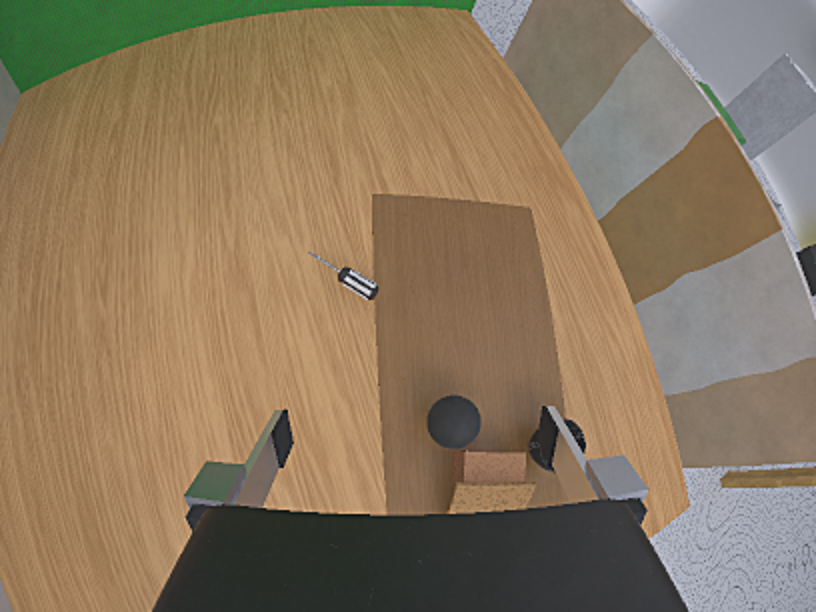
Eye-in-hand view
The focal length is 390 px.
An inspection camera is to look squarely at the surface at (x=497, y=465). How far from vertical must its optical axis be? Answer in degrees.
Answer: 0
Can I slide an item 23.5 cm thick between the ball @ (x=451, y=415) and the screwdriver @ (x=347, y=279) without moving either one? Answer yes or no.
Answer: No
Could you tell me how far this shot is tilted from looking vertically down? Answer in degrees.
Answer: 22
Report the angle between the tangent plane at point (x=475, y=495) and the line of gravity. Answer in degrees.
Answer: 57
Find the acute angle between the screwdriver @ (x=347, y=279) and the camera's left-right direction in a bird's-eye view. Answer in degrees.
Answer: 31
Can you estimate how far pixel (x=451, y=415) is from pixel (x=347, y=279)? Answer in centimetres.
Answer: 18.4
